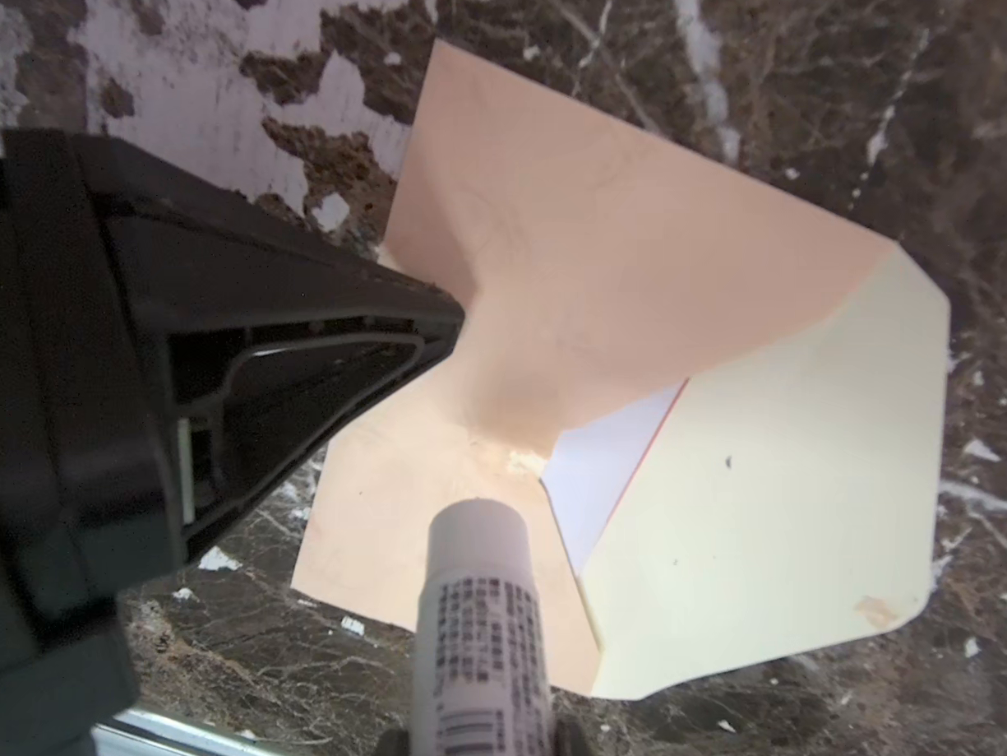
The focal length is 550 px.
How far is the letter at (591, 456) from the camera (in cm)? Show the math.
Actual size ≈ 2.4 cm
Opposite edges: (560, 439), (631, 478)
Size in the image = sqrt((631 - 560)^2 + (478 - 439)^2) = 81 px
Depth = focal length * actual size / size in the image = 550 * 2.4 / 81 = 16.3 cm
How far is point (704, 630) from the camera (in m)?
0.182
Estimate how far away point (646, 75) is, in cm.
12.0
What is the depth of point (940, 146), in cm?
12.0
